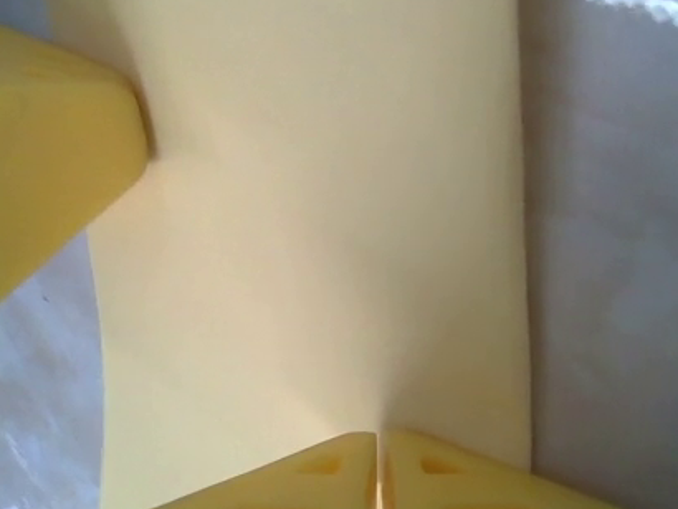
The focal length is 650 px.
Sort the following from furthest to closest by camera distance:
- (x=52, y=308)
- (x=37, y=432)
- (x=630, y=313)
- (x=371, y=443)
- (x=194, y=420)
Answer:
(x=37, y=432) → (x=52, y=308) → (x=194, y=420) → (x=371, y=443) → (x=630, y=313)

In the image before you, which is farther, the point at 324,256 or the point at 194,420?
the point at 194,420

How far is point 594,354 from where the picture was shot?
0.068 metres

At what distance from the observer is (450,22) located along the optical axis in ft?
0.218

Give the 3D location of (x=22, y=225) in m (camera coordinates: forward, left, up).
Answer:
(0.088, 0.042, 0.004)

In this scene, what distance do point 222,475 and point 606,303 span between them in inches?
3.40

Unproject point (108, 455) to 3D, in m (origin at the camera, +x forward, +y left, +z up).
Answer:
(0.157, 0.053, -0.046)

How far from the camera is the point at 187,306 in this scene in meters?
0.116

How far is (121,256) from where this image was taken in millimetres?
126

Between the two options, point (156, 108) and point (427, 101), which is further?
point (156, 108)

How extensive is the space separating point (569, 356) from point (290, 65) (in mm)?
49

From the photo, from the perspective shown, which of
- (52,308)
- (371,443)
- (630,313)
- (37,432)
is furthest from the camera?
(37,432)

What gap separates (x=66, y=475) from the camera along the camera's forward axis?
0.179 metres

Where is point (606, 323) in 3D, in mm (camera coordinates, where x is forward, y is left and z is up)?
(66, -28, -7)

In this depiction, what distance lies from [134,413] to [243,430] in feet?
0.119

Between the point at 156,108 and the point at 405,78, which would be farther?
the point at 156,108

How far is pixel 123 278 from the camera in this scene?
12.8cm

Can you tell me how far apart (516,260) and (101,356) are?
10.4 centimetres

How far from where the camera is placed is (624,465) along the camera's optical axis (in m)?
0.070

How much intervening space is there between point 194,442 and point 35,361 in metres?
0.063

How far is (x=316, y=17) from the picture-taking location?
0.078 metres

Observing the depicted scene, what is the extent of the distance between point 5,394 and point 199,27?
14.2 centimetres

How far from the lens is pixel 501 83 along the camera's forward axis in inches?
2.56
